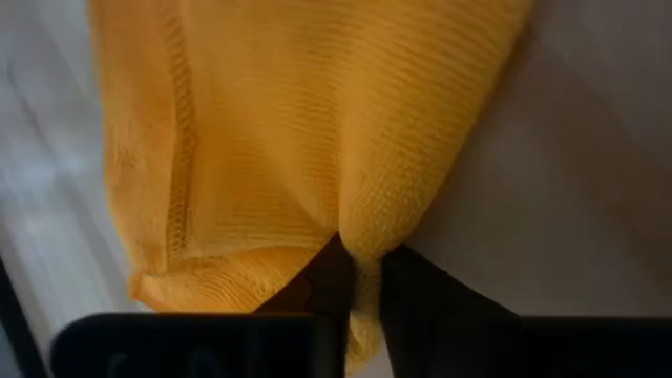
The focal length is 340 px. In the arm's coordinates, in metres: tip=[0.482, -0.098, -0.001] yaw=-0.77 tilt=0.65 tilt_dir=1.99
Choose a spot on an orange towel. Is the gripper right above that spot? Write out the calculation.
Orange towel: pixel (366, 227)
Spot straight below the gripper: (369, 251)
Error right in the picture ~ 0.006 m
Error up in the picture ~ 0.011 m
Picture right, in the arm's axes = (cos(yaw), sin(yaw)) = (cos(-0.77), sin(-0.77)) = (0.718, -0.696)
Picture up, in the arm's axes = (-sin(yaw), cos(yaw)) = (0.696, 0.718)
Move = error right * picture right + error up * picture up = 0.006 * (0.718, -0.696) + 0.011 * (0.696, 0.718) = (0.012, 0.004) m
New position = tip + move = (0.482, -0.098) + (0.012, 0.004) = (0.494, -0.094) m
Length of the move = sqrt(0.012**2 + 0.004**2) = 0.013 m
Lined up (within 0.02 m)? 0.013 < 0.02, so yes
